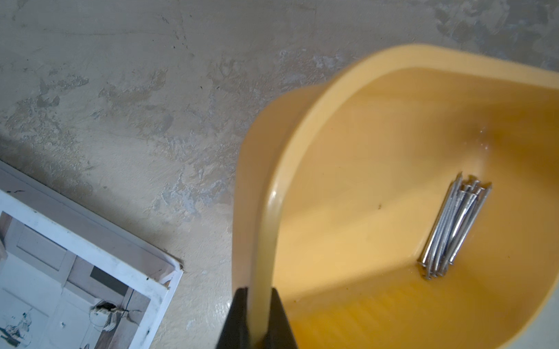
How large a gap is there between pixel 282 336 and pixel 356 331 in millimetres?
139

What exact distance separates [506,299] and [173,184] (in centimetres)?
30.8

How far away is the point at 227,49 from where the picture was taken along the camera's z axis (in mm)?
224

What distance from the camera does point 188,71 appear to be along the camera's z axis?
0.223 metres

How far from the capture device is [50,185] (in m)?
0.216

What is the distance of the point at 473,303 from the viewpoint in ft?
0.709

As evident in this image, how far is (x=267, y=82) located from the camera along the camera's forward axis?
0.227 metres

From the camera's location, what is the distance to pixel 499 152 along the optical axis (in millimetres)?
216

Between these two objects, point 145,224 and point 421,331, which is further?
point 145,224

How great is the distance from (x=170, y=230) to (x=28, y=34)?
24.0cm

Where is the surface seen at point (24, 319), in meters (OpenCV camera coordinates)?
(-0.217, 0.116, 0.180)

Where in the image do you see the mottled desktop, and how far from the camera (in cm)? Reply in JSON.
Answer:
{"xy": [118, 76], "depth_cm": 21.9}

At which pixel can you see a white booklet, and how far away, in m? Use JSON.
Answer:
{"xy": [46, 272], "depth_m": 0.179}

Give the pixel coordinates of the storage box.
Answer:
(414, 56)

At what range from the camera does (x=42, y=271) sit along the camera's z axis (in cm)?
17.9

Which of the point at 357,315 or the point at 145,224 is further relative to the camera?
the point at 145,224

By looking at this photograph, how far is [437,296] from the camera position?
22.0 cm

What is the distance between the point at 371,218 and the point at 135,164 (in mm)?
225

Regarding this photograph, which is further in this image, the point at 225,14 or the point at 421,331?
the point at 225,14

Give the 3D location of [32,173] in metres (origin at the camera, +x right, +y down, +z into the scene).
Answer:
(-0.254, -0.001, 0.215)
